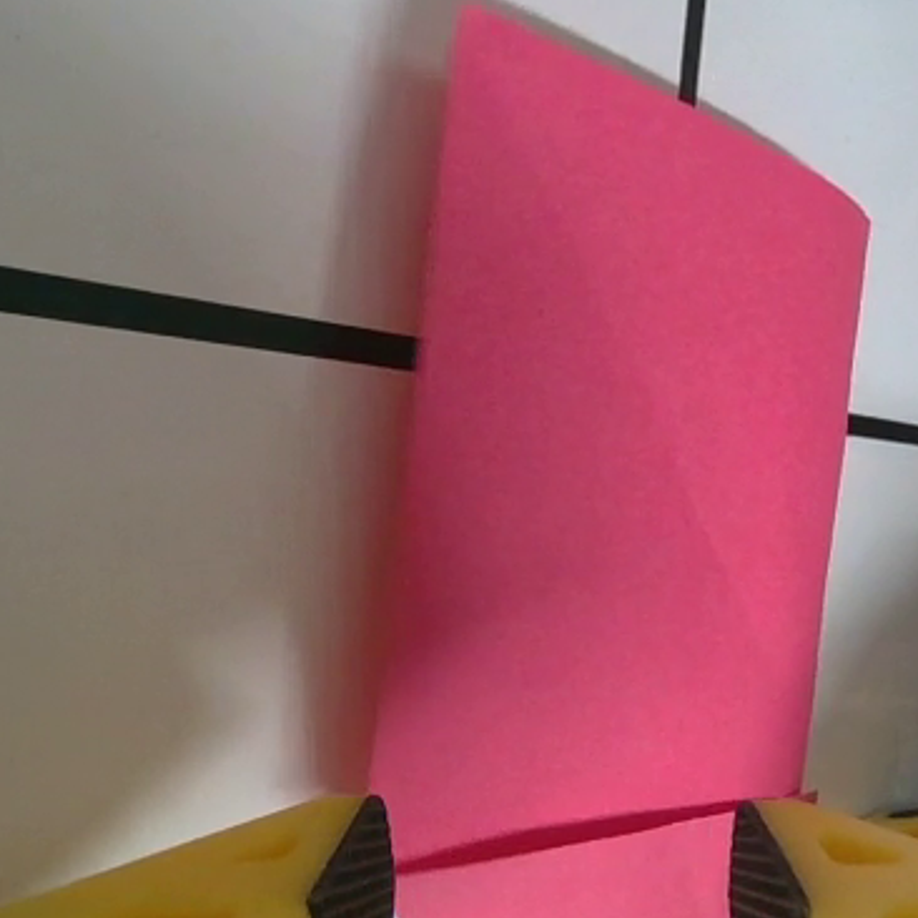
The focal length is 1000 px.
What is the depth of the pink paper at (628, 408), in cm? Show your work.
Physical size ~ 9.9 cm
Edges: (581, 824), (665, 96)
Apparent size = sqrt((665 - 581)**2 + (824 - 96)**2) = 733 px
Distance = focal length * physical size / apparent size = 1000 * 9.9 / 733 = 13.5 cm
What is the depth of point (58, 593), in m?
0.092
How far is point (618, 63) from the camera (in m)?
0.133
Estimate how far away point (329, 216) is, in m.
0.107
